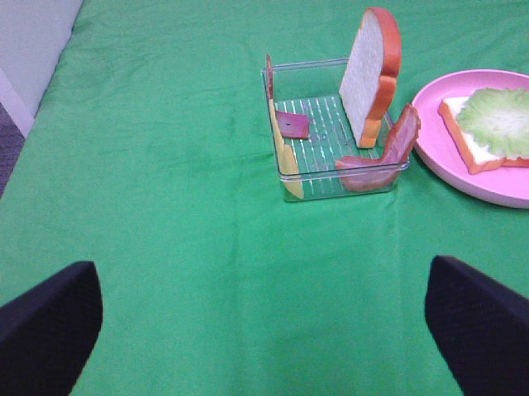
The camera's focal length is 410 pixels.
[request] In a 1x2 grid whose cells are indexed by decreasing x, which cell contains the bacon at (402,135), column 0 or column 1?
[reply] column 0
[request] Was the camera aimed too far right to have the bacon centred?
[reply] no
